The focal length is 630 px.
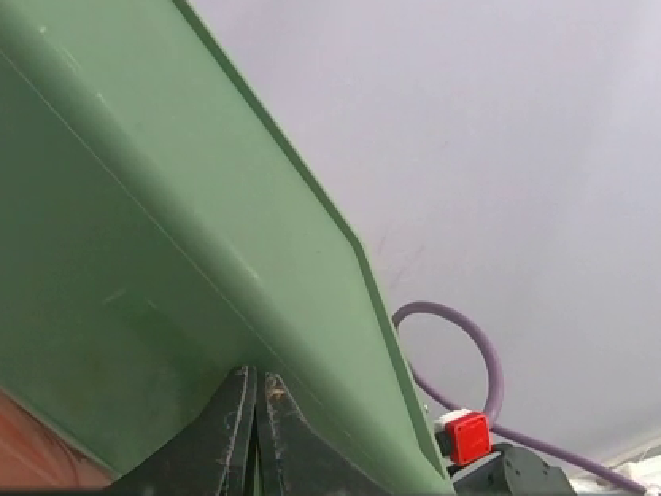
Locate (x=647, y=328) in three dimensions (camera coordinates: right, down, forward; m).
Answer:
(0.378, 0.098, 0.782)

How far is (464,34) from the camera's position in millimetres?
636

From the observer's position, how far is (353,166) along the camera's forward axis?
2.239 feet

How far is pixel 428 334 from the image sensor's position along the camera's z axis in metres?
0.78

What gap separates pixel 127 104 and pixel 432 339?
69.7 centimetres

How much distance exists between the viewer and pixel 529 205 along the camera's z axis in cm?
71.1

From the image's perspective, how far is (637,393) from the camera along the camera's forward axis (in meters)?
0.83

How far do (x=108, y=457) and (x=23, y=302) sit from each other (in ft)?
0.16

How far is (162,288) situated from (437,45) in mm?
564

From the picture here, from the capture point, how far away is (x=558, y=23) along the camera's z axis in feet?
2.08

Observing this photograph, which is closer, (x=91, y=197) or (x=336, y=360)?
(x=91, y=197)

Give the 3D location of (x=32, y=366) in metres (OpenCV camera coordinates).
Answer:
(-0.068, 0.027, 0.134)

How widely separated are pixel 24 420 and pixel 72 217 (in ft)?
0.19

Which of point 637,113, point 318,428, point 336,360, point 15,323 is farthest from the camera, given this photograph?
point 637,113

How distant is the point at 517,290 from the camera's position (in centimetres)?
75.5

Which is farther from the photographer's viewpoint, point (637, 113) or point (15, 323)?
point (637, 113)

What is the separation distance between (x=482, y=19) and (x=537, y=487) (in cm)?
46.6

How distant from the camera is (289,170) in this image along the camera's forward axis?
0.861 feet

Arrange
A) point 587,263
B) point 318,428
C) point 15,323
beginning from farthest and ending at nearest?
point 587,263, point 15,323, point 318,428

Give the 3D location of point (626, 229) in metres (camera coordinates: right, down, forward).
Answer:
(0.323, -0.018, 0.725)

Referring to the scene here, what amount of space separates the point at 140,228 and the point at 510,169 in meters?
0.62

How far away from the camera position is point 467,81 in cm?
65.5
